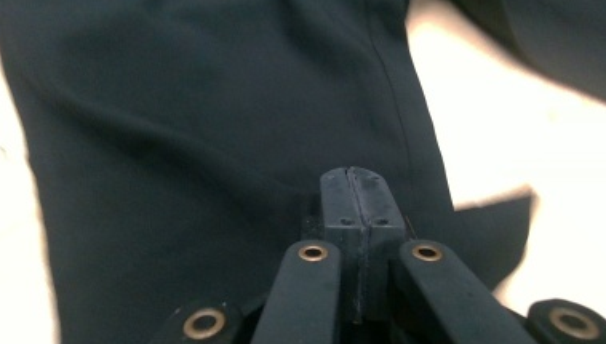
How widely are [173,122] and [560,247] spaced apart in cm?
20.3

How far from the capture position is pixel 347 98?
196 mm

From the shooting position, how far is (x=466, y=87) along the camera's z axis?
20.9 cm

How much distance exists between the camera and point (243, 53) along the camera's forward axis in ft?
0.671

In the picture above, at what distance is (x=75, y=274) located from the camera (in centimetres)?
14.6

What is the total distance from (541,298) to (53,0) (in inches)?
12.05

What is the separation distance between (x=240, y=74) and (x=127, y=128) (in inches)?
2.59

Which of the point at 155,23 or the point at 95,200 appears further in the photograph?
the point at 155,23

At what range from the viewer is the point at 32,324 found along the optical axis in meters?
0.136

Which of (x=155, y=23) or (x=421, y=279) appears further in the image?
(x=155, y=23)

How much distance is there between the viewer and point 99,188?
0.163 meters

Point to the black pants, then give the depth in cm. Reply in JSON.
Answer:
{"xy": [216, 130], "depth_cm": 18.1}

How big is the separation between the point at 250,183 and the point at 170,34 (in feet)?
0.347

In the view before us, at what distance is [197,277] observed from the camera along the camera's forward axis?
14.1 cm

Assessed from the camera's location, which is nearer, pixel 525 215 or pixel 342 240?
pixel 342 240

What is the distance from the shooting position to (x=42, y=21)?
0.662 feet

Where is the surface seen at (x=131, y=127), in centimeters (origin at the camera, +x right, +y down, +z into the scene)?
(-8.4, -2.2, 17.2)

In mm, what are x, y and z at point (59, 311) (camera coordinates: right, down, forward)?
(-97, 55, 139)
